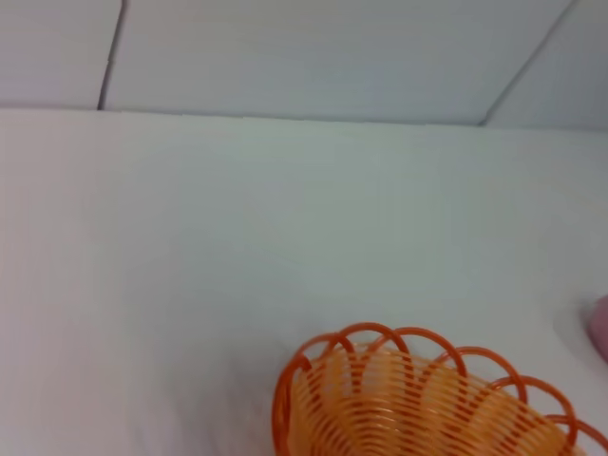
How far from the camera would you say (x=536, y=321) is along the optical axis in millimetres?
387

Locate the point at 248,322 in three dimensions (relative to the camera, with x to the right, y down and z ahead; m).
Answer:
(-0.025, 0.046, 0.290)

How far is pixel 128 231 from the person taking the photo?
0.987 ft

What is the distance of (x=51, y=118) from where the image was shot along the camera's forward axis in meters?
0.339

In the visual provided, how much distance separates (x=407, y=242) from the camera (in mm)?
394

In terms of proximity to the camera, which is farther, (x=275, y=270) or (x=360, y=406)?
(x=275, y=270)

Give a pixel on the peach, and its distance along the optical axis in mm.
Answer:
(600,328), 378 mm

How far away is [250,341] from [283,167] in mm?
152

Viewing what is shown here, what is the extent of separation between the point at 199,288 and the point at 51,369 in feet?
0.264

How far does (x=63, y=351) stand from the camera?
24.2 centimetres

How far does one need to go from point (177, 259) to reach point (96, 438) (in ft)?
0.334

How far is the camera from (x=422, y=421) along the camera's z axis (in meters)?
0.268

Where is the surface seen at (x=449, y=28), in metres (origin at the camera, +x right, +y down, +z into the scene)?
(0.116, -0.154, 0.444)

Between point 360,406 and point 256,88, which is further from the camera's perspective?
point 256,88

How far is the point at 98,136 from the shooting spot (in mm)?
344

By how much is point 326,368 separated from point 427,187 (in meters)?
0.239

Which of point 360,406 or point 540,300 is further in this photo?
point 540,300

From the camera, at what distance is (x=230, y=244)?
12.74 inches
